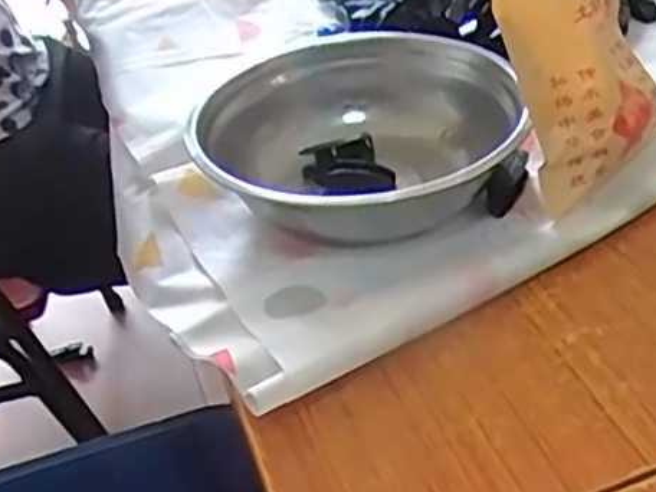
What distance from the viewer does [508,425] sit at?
1.323ft

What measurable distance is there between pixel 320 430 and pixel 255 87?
256 mm

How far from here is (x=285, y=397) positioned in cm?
39.9

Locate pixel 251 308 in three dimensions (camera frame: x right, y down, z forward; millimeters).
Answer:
(-40, 33, 460)

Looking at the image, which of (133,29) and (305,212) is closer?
(305,212)

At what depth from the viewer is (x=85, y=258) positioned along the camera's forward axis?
0.885 m

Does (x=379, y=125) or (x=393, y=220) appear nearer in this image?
(x=393, y=220)

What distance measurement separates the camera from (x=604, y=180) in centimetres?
52.0

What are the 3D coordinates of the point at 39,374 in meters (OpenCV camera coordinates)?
(-0.308, 0.138, 0.957)

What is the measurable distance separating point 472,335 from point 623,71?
20.8 cm

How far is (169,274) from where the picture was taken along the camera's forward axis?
1.687 ft

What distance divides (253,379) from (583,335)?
171mm

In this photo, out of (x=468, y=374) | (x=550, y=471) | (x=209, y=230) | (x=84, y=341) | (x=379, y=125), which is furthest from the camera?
(x=84, y=341)

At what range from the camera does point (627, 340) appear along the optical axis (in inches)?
17.12

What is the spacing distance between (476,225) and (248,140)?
162mm

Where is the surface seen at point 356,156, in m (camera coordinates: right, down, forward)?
(0.019, -0.059, 0.571)

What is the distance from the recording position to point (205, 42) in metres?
0.717

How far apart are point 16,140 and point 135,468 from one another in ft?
1.069

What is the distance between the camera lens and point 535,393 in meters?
0.417

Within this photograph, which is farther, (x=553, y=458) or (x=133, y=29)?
(x=133, y=29)

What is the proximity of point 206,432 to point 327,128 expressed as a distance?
1.165ft

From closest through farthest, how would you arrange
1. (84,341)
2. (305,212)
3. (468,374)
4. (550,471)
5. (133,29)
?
1. (550,471)
2. (468,374)
3. (305,212)
4. (133,29)
5. (84,341)

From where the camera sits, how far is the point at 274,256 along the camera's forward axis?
504mm
